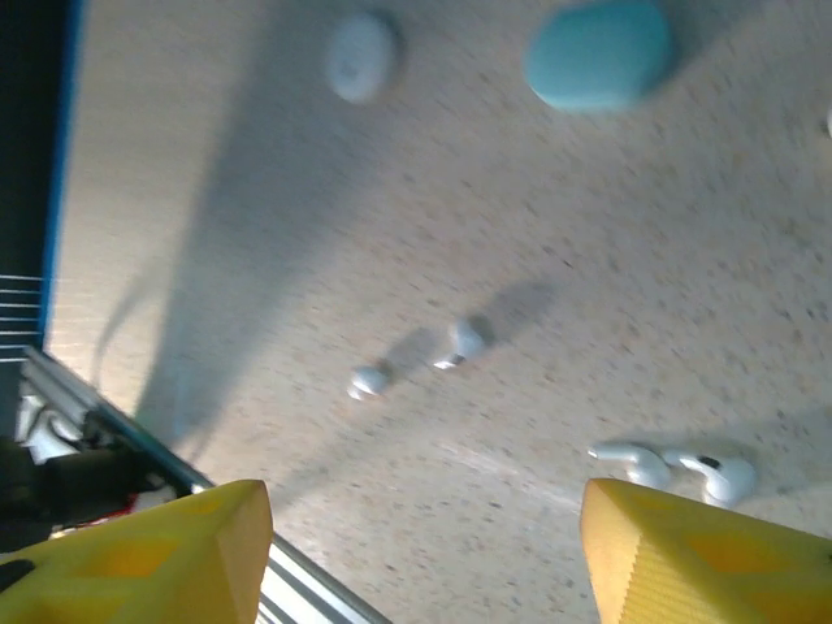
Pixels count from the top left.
The distance from the fingertips to the white earbud at 648,471 is 6 in.
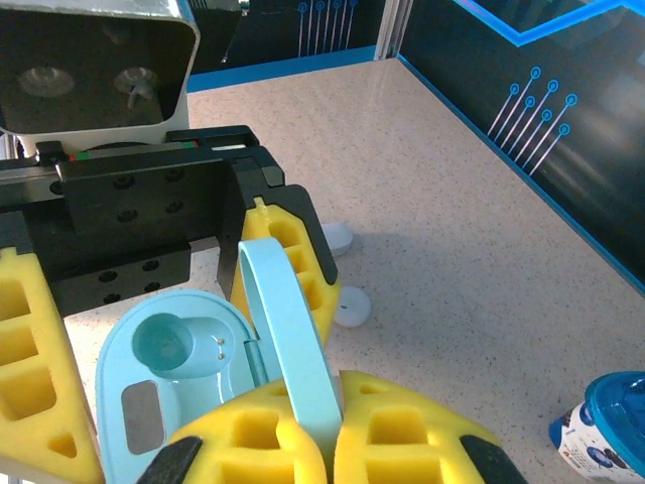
The distance from the fingertips to the blue-lidded cup at 599,436 is 14 in.
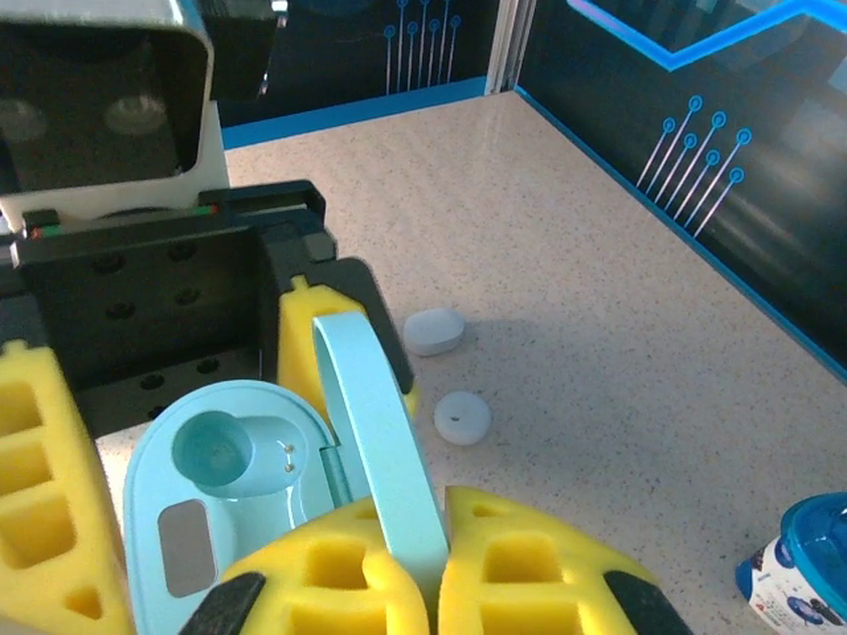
The distance from the fingertips to the lid at 815,521 is 14 in.
